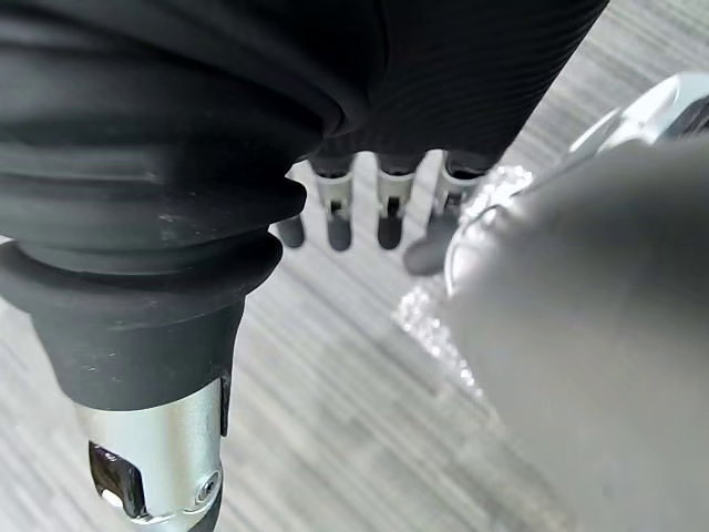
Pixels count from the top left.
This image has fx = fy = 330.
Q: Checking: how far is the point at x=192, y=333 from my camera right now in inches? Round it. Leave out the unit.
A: 3
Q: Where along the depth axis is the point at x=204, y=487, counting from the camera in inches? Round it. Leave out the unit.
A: 4
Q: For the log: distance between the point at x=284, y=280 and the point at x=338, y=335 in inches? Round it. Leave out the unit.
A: 6
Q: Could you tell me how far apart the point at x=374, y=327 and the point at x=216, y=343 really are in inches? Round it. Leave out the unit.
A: 21
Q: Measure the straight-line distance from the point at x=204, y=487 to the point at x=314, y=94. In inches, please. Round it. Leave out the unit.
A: 4
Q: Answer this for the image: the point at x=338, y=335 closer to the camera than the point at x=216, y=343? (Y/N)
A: N
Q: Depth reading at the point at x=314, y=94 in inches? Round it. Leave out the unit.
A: 2
